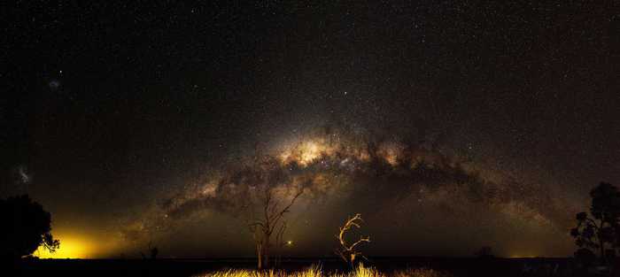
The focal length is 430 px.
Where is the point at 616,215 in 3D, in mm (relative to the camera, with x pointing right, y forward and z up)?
(25349, 35219, -6365)

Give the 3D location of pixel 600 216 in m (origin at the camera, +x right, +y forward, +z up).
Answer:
(24.68, 36.28, -6.63)

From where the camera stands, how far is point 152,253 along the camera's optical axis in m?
36.4

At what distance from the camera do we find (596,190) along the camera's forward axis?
36062 millimetres

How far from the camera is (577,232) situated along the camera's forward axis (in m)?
37.8

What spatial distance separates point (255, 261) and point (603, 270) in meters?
52.5

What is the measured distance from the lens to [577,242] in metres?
37.4

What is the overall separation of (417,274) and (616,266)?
58.4 ft

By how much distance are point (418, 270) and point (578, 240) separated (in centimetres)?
2208

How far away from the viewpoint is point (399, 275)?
66.1ft

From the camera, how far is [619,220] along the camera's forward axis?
3547 cm

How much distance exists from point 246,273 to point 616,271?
904 inches

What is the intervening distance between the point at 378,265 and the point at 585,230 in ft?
65.7

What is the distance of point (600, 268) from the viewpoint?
2683cm

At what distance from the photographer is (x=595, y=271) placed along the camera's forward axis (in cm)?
2639

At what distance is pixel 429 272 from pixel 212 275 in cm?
1154

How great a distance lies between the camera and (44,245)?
37.5 metres

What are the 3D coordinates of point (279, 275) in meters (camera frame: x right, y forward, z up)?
(-1.23, 17.20, -5.54)
